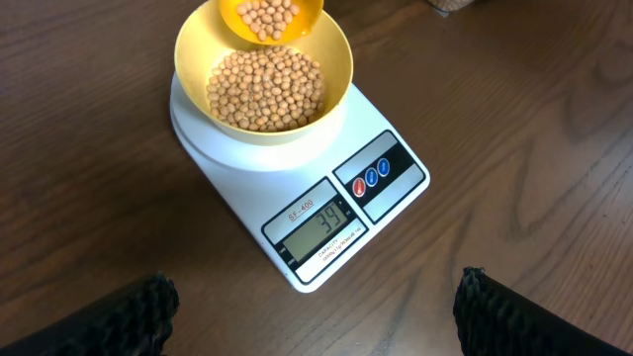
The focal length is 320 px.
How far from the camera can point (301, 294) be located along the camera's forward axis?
0.25 metres

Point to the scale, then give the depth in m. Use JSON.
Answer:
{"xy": [248, 188], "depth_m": 0.247}

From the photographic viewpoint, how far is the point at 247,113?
0.800 ft

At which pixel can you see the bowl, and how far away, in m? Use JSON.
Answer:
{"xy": [193, 49], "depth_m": 0.224}

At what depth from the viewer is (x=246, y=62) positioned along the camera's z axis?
25.9 centimetres

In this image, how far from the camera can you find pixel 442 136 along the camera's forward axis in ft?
1.04

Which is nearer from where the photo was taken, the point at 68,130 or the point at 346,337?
the point at 346,337

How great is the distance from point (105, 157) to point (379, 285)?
0.25m

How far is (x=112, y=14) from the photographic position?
30.6 cm

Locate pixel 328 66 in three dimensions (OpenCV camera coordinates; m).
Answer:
(0.007, -0.088, 0.252)

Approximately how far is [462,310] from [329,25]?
21.0 centimetres

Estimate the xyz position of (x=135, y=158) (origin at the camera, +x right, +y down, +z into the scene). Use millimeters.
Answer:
(-152, -16, 264)

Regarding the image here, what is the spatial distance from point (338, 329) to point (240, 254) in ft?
0.31

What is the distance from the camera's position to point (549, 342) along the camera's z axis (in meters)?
0.06

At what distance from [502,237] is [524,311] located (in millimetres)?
250

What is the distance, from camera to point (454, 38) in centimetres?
36.4

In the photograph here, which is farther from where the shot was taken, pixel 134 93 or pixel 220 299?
pixel 134 93

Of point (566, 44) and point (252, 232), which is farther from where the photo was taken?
point (566, 44)

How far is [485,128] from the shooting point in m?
0.33
